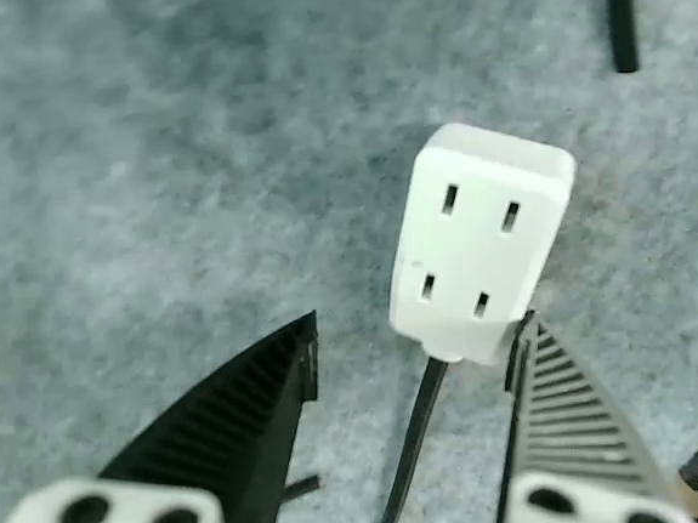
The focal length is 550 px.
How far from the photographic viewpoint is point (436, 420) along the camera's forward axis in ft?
0.55

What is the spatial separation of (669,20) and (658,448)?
137 millimetres

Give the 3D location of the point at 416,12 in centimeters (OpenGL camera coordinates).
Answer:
(1.3, 4.9, -10.7)

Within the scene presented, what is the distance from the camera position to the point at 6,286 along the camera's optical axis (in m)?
0.13

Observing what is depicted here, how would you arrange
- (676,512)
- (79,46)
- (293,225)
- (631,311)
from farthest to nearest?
(631,311) → (293,225) → (79,46) → (676,512)

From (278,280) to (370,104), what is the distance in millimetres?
49

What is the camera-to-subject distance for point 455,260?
0.385 feet

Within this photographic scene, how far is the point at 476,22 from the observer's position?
4.31 inches

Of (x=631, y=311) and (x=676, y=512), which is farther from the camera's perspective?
(x=631, y=311)

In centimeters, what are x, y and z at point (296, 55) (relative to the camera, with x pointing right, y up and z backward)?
(-1.0, 4.1, -10.9)

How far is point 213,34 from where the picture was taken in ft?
0.35

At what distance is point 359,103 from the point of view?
116mm

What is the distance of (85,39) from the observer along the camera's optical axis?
0.343 ft

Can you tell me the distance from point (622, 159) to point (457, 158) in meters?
0.05

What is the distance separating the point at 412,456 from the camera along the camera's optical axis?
6.82 inches

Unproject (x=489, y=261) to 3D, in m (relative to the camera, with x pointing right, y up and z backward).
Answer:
(0.030, 0.000, -0.115)

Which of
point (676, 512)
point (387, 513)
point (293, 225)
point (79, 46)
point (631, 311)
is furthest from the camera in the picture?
point (387, 513)

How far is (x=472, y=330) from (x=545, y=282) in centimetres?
3.1

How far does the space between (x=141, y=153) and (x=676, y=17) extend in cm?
11.5

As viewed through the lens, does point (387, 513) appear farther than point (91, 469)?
Yes

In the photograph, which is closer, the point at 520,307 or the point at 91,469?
the point at 520,307

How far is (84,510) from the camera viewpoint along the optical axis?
0.241ft

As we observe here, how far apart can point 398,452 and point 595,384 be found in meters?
0.09
